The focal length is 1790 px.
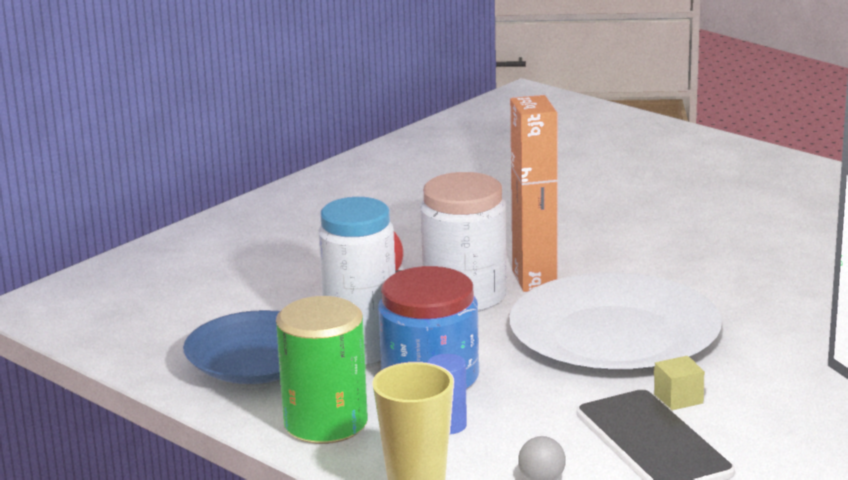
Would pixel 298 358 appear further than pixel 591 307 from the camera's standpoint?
No

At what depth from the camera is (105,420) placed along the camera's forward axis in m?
2.06

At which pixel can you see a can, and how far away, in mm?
(322, 369), 1514 mm

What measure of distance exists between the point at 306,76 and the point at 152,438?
18.50 inches

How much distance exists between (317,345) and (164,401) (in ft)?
0.65

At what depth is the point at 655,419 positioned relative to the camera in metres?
1.55

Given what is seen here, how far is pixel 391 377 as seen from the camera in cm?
145.6

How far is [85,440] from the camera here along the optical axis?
204.9cm

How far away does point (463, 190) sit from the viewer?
1.74m

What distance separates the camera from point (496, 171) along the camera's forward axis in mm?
2097

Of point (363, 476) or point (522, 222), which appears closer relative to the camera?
point (363, 476)

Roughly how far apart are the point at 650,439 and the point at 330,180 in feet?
2.24

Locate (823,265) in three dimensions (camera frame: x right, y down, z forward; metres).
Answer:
(0.410, 0.026, 1.840)

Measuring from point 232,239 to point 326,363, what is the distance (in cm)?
46.3

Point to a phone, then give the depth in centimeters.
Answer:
(653,438), 152.4 centimeters

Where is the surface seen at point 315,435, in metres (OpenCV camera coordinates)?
(-0.093, 0.168, 1.541)

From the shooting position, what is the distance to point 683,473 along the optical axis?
4.830 ft

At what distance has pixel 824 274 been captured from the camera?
5.974ft

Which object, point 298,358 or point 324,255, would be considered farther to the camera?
point 324,255
